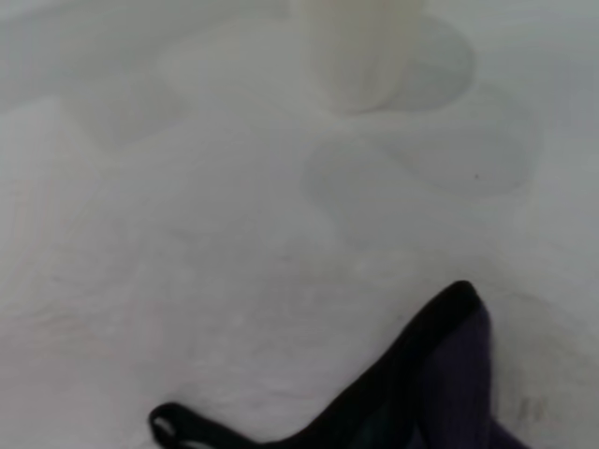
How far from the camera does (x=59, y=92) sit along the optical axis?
1.033 ft

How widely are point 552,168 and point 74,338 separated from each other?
0.238 meters

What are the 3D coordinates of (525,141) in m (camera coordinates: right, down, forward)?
(0.112, -0.043, 0.292)

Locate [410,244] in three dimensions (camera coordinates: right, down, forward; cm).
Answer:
(4.9, 0.9, 26.5)

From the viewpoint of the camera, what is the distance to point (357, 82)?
288mm

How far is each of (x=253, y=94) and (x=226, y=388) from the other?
6.28 inches

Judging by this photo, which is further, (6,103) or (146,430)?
(6,103)

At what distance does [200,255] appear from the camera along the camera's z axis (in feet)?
0.871

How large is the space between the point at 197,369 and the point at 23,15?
0.249 m

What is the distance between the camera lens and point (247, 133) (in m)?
0.299

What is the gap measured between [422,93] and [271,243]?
0.396 feet

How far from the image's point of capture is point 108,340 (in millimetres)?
247

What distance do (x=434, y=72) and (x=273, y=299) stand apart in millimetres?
159

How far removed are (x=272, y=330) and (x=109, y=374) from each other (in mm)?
71

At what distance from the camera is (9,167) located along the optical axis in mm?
291

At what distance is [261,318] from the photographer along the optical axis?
0.820ft

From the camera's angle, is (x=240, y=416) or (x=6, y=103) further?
(x=6, y=103)

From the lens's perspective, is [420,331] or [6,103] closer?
[420,331]

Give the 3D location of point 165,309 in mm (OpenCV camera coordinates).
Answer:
(-63, 37, 253)

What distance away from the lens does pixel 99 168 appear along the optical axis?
290mm

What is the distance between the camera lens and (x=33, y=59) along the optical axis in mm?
327
